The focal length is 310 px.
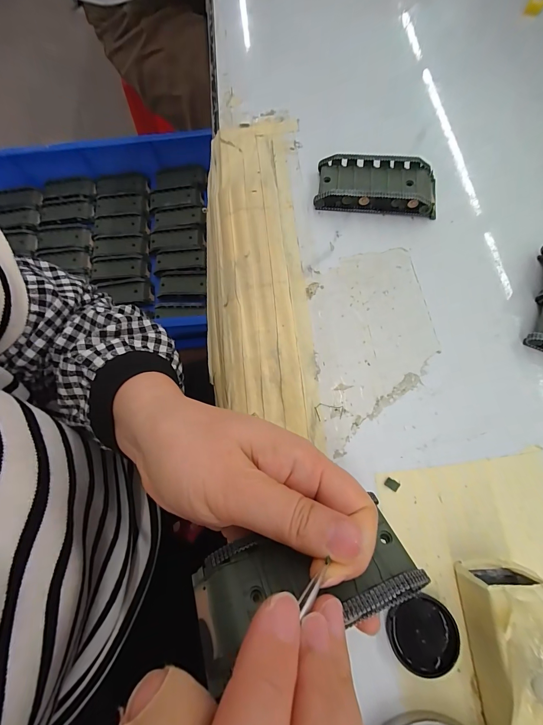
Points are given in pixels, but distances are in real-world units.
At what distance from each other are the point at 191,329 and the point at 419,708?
39.9 cm

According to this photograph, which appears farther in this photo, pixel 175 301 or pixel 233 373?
pixel 175 301

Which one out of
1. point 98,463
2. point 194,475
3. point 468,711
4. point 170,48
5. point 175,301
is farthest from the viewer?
point 170,48

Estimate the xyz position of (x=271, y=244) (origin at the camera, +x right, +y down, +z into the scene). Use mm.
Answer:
(0, -94, 246)

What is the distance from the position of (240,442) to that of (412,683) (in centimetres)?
16.5

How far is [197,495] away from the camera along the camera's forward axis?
5.01 inches

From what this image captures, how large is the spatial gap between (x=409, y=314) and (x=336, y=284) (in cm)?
5.8

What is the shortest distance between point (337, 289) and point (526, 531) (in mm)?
194

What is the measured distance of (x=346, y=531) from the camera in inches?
4.73

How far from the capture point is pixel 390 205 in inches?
9.84

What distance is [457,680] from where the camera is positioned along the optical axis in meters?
0.165

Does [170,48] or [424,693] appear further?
[170,48]

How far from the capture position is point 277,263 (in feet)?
0.790

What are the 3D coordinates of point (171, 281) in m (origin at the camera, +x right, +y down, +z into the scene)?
(-0.166, -0.134, 0.514)

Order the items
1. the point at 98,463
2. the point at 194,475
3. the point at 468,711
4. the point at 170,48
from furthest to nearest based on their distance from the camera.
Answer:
1. the point at 170,48
2. the point at 98,463
3. the point at 468,711
4. the point at 194,475

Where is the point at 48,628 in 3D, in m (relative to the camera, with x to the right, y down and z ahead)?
(-0.126, 0.150, 0.175)

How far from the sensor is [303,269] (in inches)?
9.64

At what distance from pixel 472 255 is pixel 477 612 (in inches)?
9.10

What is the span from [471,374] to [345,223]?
153 millimetres

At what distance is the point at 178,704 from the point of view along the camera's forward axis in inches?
2.93

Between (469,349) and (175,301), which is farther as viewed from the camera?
(175,301)

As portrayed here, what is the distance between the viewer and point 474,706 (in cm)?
16.0

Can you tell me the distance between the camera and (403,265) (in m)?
0.242
